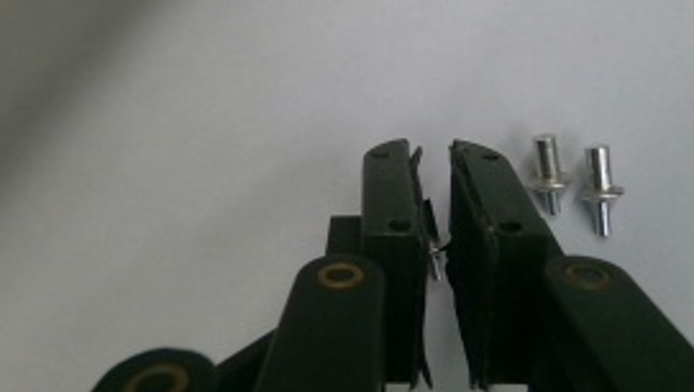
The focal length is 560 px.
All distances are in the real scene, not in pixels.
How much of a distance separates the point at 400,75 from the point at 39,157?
82 mm

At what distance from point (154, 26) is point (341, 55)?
4.4 centimetres

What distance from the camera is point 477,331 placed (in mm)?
83

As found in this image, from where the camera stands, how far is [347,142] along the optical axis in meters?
0.123

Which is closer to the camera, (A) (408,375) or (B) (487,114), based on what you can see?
(A) (408,375)

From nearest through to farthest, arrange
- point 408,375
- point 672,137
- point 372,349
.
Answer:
1. point 372,349
2. point 408,375
3. point 672,137

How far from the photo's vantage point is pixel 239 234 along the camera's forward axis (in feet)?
0.398

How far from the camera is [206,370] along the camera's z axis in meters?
0.062

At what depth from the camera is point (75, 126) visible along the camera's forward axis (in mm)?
126

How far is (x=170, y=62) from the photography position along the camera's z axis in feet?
0.418

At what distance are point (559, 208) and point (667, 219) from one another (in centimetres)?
2.3

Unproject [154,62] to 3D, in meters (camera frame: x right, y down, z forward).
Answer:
(-0.044, -0.031, 0.127)

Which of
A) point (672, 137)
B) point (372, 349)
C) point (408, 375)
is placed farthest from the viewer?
point (672, 137)

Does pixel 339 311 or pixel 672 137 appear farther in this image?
pixel 672 137

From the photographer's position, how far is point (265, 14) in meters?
0.128

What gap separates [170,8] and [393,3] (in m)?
0.052

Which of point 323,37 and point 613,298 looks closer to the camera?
point 613,298

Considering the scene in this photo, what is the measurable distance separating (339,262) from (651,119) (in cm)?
8.5

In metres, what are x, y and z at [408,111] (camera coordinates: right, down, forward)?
(0.014, -0.019, 0.123)

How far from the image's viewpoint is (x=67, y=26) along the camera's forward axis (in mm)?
130

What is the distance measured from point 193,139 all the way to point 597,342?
0.093 m

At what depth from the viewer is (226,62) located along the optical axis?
12.7 cm

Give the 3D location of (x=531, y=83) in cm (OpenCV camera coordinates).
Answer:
(4.2, -2.5, 12.2)
